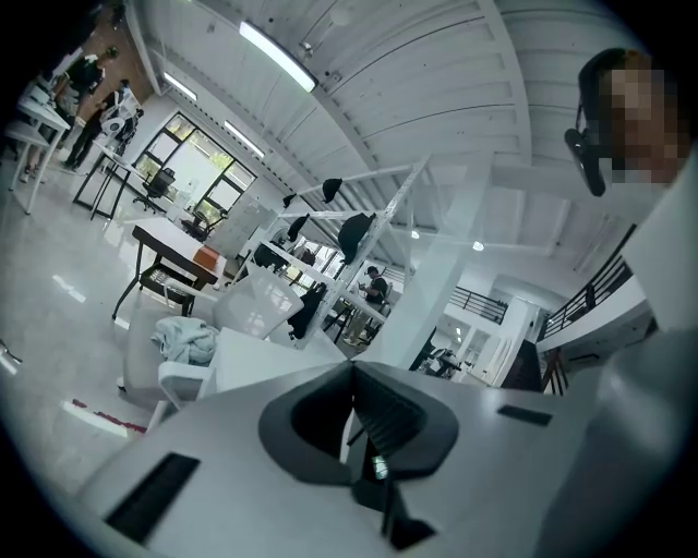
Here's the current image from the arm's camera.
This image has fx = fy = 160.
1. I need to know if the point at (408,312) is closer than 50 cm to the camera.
No
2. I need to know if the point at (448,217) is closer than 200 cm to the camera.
Yes
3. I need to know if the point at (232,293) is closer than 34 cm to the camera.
No
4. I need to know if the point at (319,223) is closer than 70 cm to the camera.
No
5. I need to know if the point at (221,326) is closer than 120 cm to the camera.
Yes
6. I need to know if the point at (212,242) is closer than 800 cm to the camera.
Yes
